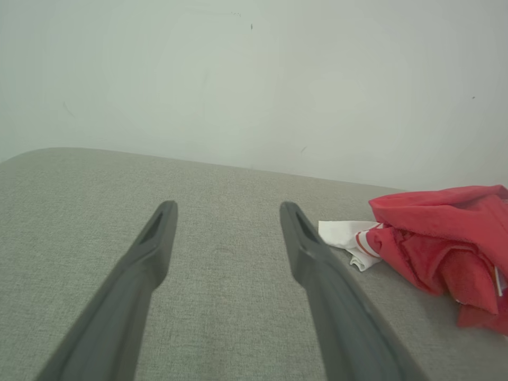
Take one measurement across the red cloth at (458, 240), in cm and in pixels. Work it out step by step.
True span: about 12.7 cm
Edges: (453, 188), (467, 326)
Span in the image = sqrt((467 - 453)^2 + (326 - 188)^2) = 139 px
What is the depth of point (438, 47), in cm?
52.9
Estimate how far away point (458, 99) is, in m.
0.581
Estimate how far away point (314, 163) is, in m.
0.660
